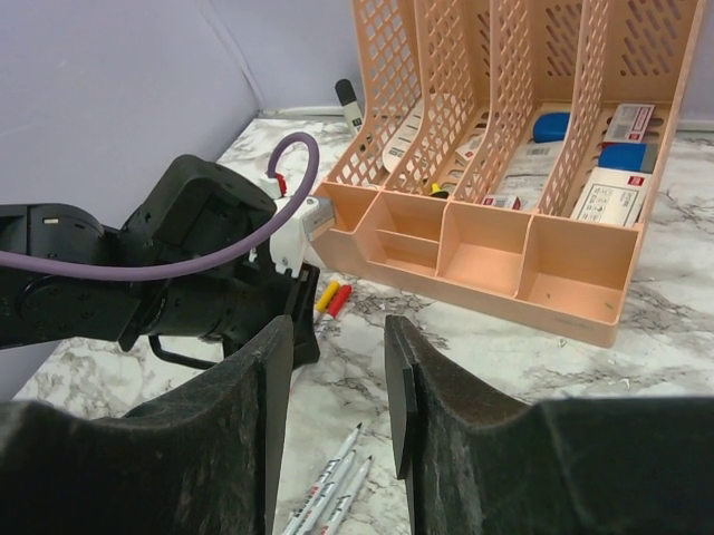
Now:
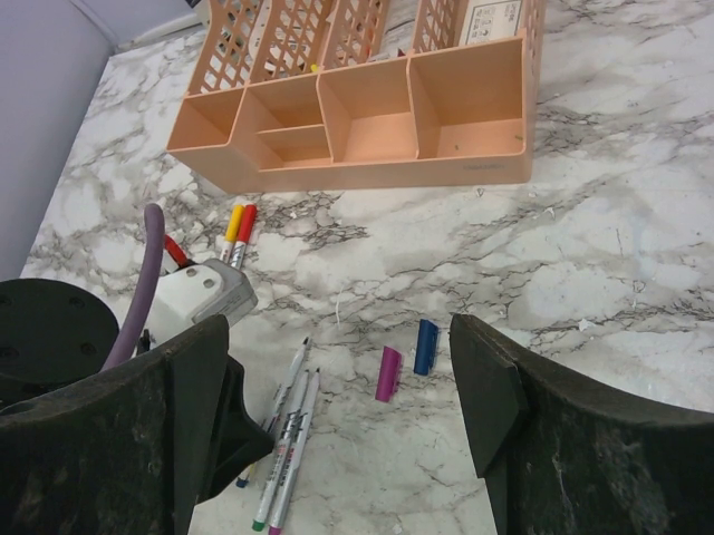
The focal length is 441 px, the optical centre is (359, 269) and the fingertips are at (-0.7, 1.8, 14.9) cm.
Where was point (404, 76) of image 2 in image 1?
[524, 228]
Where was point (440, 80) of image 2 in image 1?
[552, 239]
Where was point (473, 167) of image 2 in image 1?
[563, 321]
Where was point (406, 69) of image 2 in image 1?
[528, 223]
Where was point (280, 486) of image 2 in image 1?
out of view
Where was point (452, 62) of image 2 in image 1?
[570, 230]
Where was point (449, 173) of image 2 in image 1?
[538, 318]
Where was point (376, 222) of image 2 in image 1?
[458, 338]
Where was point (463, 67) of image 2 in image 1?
[578, 236]
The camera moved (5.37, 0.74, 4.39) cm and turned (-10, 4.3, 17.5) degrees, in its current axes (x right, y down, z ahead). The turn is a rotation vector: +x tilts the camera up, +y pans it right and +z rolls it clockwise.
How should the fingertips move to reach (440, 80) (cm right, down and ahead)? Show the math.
Same point in image 1: (552, 239)
Lens distortion: small
With the camera's turn undone = (552, 239) rotated by (10, -4.3, -17.5) degrees = (491, 110)
Disparity in x = 491 − 440 = 51 px
Pixels from centre = 491 − 359 = 132 px
Depth = (focal length × move right − pixels from centre × move ahead) ÷ disparity = (441 × 5.37 − 132 × 4.39) ÷ 51 = (2368.17 − 579.48) ÷ 51 = 1788.69 ÷ 51 = 35.1 cm
Right of the camera ≈ 6.5 cm
Down from the camera ≈ -15.2 cm
Offset = (right, down, depth) − fingertips = (6.5, -15.2, 35.1) − (-0.7, 1.8, 14.9) = (7.2, -17.0, 20.2) cm
If I closed now, would that point be between the fingertips? no
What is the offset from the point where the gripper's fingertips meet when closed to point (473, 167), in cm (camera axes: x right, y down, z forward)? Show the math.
Same point in image 1: (563, 321)
Lens distortion: small
With the camera's turn undone = (563, 321) rotated by (10, -4.3, -17.5) degrees = (520, 187)
Disparity in x = 520 − 473 = 47 px
Pixels from centre = 520 − 359 = 161 px
Depth = (focal length × move right − pixels from centre × move ahead) ÷ disparity = (441 × 5.37 − 161 × 4.39) ÷ 47 = (2368.17 − 706.79) ÷ 47 = 1661.38 ÷ 47 = 35.3 cm
Right of the camera = (x − centre x) × depth ÷ focal length = (473 − 359) × 35.3 ÷ 441 = 9.1 cm
Down from the camera = (y − centre y) × depth ÷ focal length = (167 − 269) × 35.3 ÷ 441 = -8.2 cm
Offset = (right, down, depth) − fingertips = (9.1, -8.2, 35.3) − (-0.7, 1.8, 14.9) = (9.8, -10.0, 20.4) cm
If I closed now, would that point be between the fingertips? no
